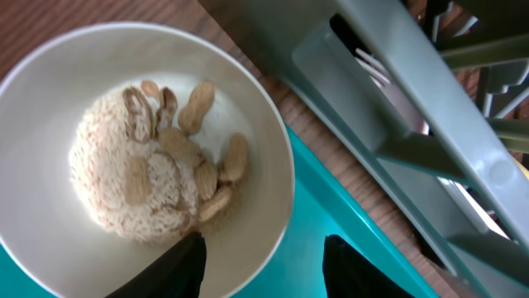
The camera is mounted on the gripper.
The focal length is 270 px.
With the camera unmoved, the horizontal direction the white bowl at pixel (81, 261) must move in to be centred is right.
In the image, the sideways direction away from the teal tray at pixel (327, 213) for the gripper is left.
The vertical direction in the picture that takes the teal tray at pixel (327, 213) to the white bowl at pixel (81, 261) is down.
